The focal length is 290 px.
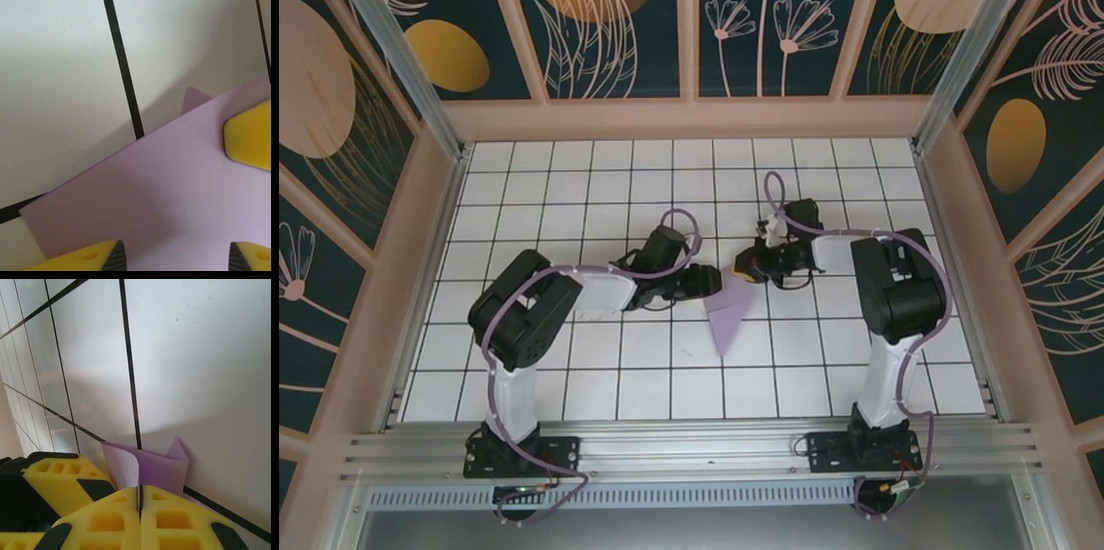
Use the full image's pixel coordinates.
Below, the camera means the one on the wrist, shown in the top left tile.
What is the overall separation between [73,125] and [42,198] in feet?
0.080

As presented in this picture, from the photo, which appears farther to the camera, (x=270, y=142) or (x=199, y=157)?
(x=199, y=157)

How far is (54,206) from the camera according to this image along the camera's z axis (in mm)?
92

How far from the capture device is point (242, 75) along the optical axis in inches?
5.86

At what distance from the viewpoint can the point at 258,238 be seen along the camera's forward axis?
0.485 ft

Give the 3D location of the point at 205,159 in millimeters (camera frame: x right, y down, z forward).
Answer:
(32, 11, 129)

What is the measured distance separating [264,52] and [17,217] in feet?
0.497

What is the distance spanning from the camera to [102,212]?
3.93 inches

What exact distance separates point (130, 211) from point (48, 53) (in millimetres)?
59

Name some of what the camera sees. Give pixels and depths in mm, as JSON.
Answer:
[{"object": "flat paper", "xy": [181, 206], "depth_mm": 120}]

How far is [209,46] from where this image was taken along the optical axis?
136 millimetres

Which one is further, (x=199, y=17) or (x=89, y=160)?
(x=199, y=17)

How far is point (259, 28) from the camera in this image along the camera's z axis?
0.527ft

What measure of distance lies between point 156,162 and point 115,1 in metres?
0.061

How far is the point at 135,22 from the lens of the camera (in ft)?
0.372

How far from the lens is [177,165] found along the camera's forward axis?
0.120 m

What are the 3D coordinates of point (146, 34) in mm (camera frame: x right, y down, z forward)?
(5, -40, 116)

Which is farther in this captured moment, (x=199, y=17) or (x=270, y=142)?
(x=199, y=17)
